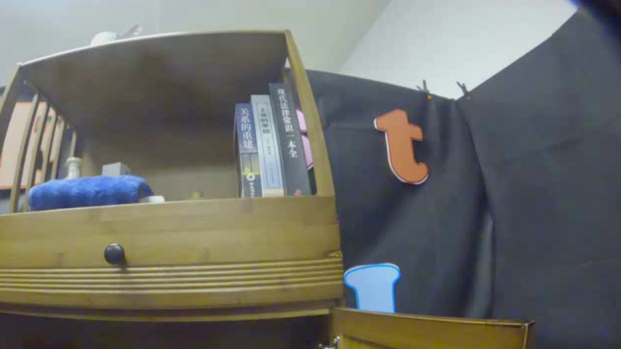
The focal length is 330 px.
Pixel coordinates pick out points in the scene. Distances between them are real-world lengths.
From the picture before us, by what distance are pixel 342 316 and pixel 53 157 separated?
0.799 meters

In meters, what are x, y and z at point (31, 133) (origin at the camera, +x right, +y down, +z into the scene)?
(-0.589, -0.149, 0.505)

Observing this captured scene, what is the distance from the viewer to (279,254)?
357 millimetres

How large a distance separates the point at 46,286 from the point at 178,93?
62.0cm

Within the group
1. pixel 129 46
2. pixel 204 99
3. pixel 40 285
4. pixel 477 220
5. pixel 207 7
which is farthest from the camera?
pixel 207 7

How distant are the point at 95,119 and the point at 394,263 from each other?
0.968 metres

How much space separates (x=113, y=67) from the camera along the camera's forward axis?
60.6 centimetres

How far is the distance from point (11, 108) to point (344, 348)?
785mm

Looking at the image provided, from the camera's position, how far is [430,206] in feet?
3.209

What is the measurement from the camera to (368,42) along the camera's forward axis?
3.009 metres

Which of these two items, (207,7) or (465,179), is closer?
(465,179)

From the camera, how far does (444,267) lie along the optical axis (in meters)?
0.892

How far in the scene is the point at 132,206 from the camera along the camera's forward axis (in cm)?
33.9

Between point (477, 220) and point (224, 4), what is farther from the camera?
point (224, 4)

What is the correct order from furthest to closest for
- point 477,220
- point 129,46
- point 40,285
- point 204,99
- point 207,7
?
point 207,7 > point 477,220 > point 204,99 > point 129,46 > point 40,285

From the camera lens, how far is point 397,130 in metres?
1.105

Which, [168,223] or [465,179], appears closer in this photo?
[168,223]

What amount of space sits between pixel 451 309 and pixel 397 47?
2404mm

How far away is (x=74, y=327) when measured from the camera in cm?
48.5

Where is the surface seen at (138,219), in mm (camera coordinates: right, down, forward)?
(-202, 56, 332)

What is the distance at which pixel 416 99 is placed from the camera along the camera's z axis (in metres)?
1.242

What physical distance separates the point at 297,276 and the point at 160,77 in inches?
24.22

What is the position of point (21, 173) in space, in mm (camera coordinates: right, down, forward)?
(-559, -42, 445)
